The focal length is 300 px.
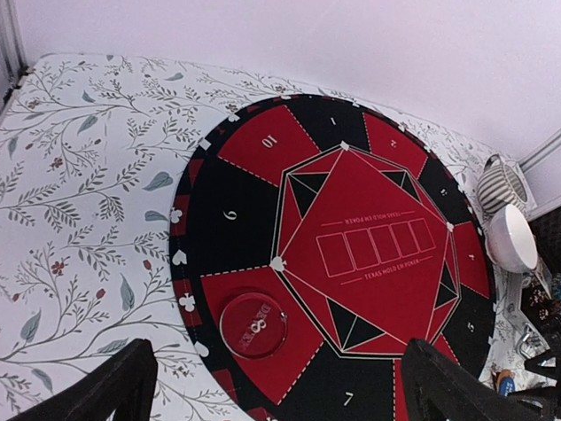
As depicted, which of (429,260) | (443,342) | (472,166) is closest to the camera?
(443,342)

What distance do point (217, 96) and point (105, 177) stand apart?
0.182 metres

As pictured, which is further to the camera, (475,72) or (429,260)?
(475,72)

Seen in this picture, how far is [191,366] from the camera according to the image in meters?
0.222

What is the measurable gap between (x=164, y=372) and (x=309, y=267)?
0.562ft

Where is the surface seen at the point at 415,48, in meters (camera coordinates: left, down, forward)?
(-0.209, -0.250, 0.390)

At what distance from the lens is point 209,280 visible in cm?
26.0

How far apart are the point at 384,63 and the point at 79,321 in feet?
1.676

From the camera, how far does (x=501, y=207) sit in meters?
0.433

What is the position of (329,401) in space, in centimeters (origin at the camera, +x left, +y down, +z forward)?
(-4.6, 17.9, 24.2)

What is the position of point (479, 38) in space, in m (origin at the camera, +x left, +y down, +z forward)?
(-0.324, -0.278, 0.363)

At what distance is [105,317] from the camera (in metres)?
0.213

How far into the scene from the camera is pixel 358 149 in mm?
413

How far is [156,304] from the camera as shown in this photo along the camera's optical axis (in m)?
0.235

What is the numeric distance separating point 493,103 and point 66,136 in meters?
0.731

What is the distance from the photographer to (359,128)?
437mm

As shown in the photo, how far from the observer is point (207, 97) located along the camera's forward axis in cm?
36.2

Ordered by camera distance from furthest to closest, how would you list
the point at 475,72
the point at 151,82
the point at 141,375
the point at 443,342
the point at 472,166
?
the point at 472,166 > the point at 475,72 > the point at 151,82 > the point at 443,342 > the point at 141,375

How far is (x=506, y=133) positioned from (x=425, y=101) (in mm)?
301

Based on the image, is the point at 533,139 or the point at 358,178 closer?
the point at 358,178

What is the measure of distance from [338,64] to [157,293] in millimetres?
395

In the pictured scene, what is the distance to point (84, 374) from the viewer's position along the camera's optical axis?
185mm

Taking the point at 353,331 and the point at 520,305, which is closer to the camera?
the point at 353,331
